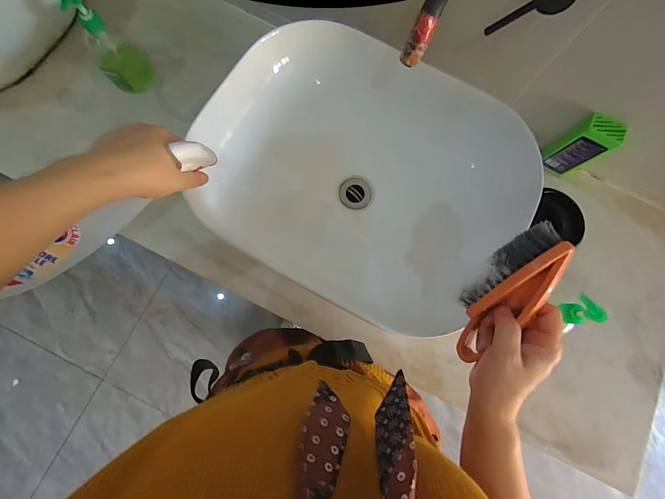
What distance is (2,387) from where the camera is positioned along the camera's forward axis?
3.819ft

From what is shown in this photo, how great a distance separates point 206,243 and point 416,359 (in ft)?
1.40

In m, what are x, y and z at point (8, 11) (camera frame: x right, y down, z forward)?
(-0.519, -0.380, 0.471)

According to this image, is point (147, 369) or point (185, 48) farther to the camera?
point (147, 369)

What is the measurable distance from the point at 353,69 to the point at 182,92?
14.18 inches

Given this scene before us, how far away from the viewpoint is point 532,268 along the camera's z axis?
11.03 inches

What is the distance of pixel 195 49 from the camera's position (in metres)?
0.60

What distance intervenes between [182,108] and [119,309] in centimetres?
102.2

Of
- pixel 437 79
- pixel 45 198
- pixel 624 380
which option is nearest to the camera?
pixel 45 198

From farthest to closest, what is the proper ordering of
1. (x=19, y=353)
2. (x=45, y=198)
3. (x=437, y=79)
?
(x=19, y=353) > (x=437, y=79) > (x=45, y=198)

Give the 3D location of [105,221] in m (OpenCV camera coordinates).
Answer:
(-0.256, -0.032, 0.332)

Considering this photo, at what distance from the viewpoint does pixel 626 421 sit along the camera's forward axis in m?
0.52

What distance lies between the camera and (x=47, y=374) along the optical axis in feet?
3.96

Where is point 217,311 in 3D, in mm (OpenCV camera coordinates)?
(-489, 263, 1252)

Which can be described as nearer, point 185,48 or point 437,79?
point 437,79

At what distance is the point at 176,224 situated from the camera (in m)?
0.54

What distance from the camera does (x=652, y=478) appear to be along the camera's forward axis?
1.24m

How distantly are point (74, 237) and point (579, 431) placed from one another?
80.7 centimetres

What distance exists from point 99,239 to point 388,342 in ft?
1.47

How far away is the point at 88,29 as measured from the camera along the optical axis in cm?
47.2

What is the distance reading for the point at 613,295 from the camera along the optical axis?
555 millimetres

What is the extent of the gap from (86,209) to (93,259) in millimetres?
1271

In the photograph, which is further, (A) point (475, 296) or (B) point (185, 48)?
(B) point (185, 48)
